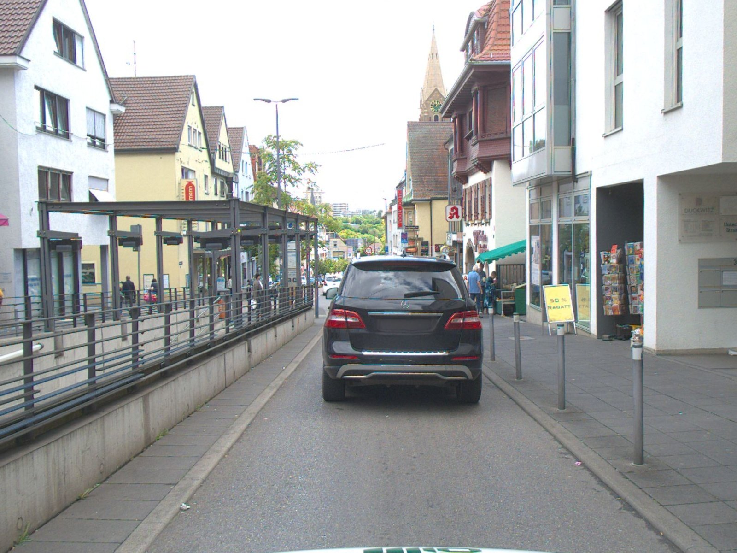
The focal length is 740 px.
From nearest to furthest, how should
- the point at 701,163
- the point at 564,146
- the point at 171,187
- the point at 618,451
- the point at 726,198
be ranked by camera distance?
the point at 618,451, the point at 701,163, the point at 726,198, the point at 564,146, the point at 171,187

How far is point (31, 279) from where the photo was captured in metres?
26.4

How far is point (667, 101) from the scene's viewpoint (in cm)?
1208

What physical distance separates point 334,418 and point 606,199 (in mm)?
9842

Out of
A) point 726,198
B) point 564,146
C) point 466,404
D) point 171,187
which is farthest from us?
point 171,187

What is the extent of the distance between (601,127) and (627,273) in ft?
9.80

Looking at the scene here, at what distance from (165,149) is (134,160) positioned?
206cm

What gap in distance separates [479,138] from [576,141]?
11865 millimetres

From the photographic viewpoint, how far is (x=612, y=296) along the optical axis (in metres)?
15.3

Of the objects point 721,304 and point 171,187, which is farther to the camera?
point 171,187

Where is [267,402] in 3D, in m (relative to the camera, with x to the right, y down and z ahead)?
(-1.20, 1.43, 8.86)

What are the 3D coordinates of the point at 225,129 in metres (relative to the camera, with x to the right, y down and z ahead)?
(-11.51, -11.29, 60.18)

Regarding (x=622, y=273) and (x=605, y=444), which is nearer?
(x=605, y=444)

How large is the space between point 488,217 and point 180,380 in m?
24.2

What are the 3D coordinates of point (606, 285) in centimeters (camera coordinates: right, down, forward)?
(497, 19, 1539)

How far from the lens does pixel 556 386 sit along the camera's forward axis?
9943 millimetres

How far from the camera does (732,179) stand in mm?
12468

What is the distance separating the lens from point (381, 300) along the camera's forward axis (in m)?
8.16

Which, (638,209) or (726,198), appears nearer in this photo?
(726,198)

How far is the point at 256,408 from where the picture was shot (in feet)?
27.7

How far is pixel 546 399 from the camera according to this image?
351 inches

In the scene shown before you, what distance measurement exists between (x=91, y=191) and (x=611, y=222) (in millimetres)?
22804

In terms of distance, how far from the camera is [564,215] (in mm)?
18650
